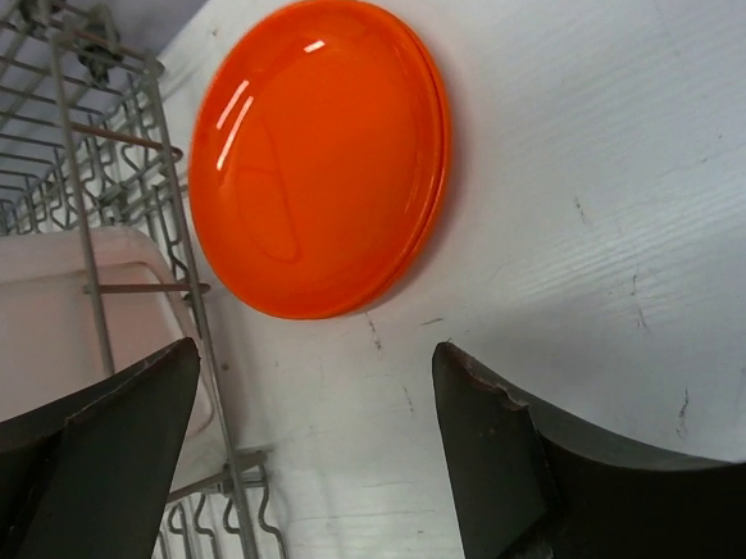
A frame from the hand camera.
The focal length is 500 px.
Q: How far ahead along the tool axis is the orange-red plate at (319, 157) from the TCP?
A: It's 12.7 cm.
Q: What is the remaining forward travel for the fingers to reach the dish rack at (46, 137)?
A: 26.3 cm from the fingertips.
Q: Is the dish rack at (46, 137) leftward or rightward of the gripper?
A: Pretty sure it's left.
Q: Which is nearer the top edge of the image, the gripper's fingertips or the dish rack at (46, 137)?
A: The dish rack at (46, 137) is nearer the top of the image than the gripper's fingertips.
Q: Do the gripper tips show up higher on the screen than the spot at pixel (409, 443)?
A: Yes.
